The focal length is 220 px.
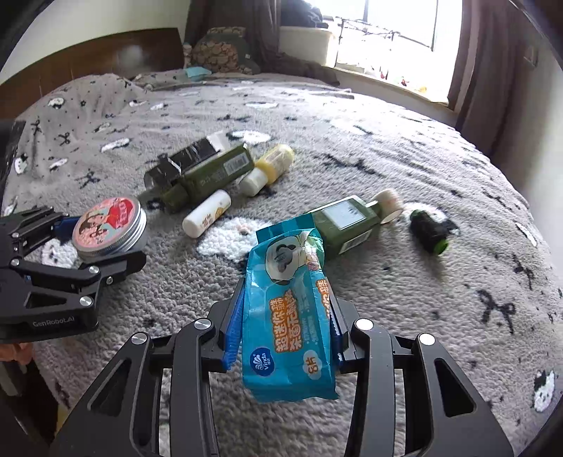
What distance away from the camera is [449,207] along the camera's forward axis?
0.248 metres

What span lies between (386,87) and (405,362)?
5.419ft

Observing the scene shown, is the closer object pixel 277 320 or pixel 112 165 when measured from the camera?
pixel 277 320

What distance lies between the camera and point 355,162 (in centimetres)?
30.3

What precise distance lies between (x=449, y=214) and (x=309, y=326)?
0.917ft

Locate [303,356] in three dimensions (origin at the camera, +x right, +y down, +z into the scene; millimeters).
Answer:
(9, 49, 74)

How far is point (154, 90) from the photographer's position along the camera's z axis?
2.502 feet

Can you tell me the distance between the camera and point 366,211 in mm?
185

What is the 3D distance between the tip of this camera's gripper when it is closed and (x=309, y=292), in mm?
40

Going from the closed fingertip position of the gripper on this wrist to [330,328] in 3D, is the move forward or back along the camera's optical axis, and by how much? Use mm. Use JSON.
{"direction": "back", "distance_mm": 49}

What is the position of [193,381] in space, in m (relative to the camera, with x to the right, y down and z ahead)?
(-0.025, 0.043, 0.048)

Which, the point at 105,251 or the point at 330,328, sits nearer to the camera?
the point at 330,328

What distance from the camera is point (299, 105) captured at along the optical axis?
0.531 meters

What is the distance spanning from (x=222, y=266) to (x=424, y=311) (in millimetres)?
169

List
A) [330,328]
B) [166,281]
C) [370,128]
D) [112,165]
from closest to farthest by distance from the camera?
[330,328] < [166,281] < [112,165] < [370,128]

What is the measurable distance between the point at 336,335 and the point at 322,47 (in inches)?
68.80

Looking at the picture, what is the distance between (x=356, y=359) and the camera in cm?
6.2

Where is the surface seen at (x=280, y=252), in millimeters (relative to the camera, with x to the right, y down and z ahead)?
(0, 12, 118)

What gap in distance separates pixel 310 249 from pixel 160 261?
127 mm

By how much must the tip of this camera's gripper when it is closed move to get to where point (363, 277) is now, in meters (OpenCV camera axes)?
(0.066, 0.002, 0.036)

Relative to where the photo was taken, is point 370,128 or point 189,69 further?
point 189,69

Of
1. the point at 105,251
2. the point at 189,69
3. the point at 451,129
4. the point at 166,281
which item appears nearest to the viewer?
the point at 105,251

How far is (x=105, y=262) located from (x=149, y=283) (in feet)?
0.148

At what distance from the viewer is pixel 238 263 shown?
6.62 inches

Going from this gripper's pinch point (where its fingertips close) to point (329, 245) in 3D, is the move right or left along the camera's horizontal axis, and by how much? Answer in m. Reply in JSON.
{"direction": "right", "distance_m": 0.036}

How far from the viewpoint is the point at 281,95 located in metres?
0.639

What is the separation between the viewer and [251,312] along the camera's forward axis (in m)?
0.096
